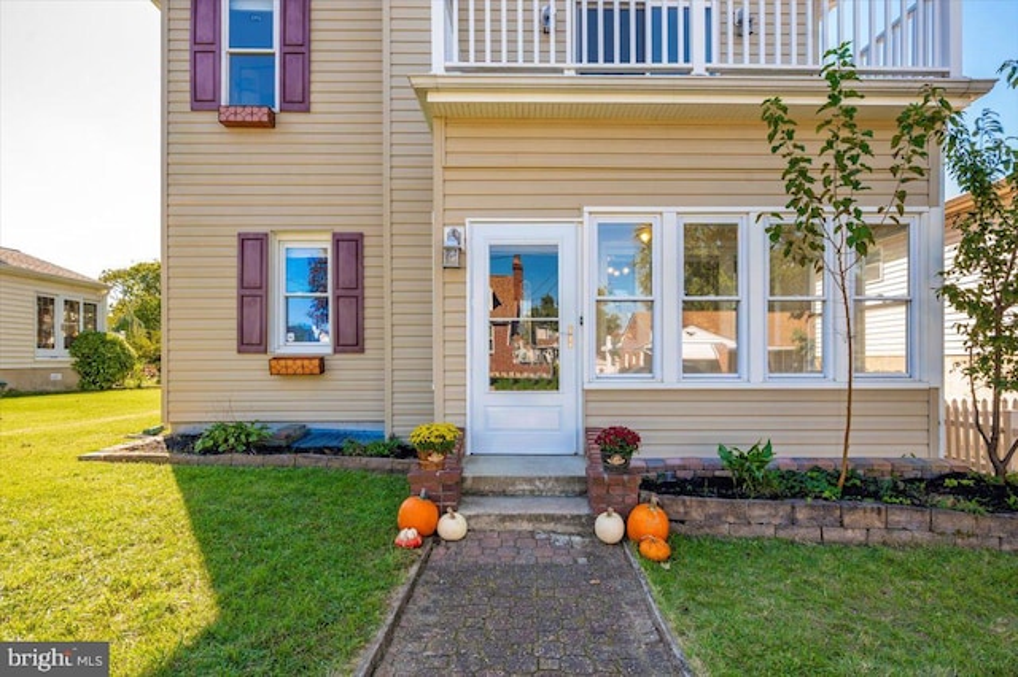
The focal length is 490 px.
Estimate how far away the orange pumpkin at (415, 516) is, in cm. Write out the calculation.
Opposite edges: (423, 489), (423, 537)
True size ≈ 32.2 cm
Size in the image = 537 - 489 = 48 px
Distance = focal length · true size / size in the image = 490 · 32.2 / 48 = 328.7 cm
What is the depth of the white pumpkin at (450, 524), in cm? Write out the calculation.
Opposite edges: (451, 507), (451, 541)
True size ≈ 23.2 cm
Size in the image = 541 - 507 = 34 px
Distance = focal length · true size / size in the image = 490 · 23.2 / 34 = 334.4 cm
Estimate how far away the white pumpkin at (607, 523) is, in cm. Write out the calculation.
Opposite edges: (609, 507), (609, 545)
True size ≈ 25.3 cm
Size in the image = 545 - 507 = 38 px
Distance = focal length · true size / size in the image = 490 · 25.3 / 38 = 326.2 cm
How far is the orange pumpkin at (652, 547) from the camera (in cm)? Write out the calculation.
Opposite edges: (638, 549), (670, 549)
True size ≈ 20.4 cm
Size in the image = 670 - 638 = 32 px
Distance = focal length · true size / size in the image = 490 · 20.4 / 32 = 312.4 cm
